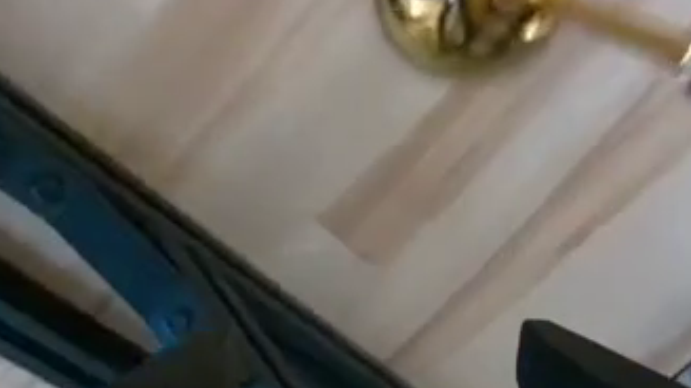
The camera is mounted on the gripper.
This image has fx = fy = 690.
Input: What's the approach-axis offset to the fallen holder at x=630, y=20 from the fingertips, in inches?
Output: About 4.1 in.
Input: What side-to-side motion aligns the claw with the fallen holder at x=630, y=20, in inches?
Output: 3.1 in to the right.
